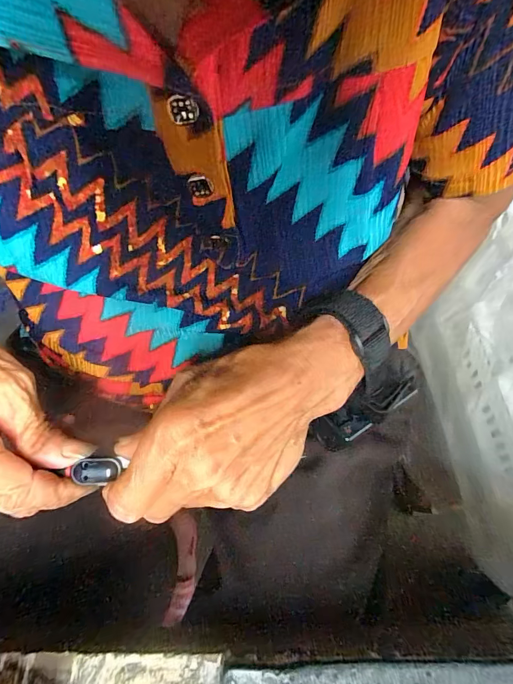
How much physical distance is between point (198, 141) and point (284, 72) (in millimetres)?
43

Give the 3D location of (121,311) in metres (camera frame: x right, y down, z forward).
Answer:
(-0.080, -0.018, 0.215)

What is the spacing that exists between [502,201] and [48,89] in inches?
10.38

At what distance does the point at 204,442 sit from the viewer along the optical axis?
0.496ft

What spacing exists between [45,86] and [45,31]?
37mm

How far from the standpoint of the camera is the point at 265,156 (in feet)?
0.54

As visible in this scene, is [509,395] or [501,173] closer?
[501,173]

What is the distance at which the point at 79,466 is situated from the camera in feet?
0.59

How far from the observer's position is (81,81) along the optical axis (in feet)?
0.45

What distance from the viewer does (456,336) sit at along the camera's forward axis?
0.44m

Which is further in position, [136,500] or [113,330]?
[113,330]

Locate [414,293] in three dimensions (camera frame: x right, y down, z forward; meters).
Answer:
(0.096, -0.029, 0.219)

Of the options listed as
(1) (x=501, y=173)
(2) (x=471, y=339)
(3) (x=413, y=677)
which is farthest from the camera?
(2) (x=471, y=339)

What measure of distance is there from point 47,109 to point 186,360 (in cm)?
14.6

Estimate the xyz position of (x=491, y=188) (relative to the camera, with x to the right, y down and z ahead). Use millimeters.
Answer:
(138, -90, 212)

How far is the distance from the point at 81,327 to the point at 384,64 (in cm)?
20.1

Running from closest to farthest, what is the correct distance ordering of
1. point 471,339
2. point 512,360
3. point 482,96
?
point 482,96, point 512,360, point 471,339

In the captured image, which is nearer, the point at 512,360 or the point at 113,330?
the point at 113,330

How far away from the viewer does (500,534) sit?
14.37 inches

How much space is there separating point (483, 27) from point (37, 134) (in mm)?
193

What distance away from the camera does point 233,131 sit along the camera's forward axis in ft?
0.51

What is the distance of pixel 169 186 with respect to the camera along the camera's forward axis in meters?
0.18

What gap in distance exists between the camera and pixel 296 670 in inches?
5.80
